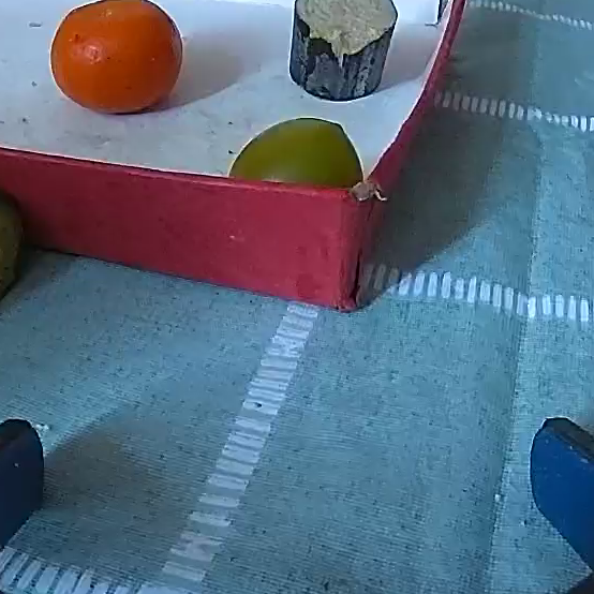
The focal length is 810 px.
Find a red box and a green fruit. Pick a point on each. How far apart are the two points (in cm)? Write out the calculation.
Red box: pixel (269, 237), depth ≈ 18.6 cm
Green fruit: pixel (298, 150), depth ≈ 19.7 cm
Gap across the image ≈ 2.2 cm
Depth gap = 19.7 − 18.6 = 1.1 cm
Total distance = √(gap across the image² + depth gap²) = √(2.2² + 1.1²) = 2.5 cm
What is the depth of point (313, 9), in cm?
26.6
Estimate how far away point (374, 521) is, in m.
0.149
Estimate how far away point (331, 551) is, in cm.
14.3
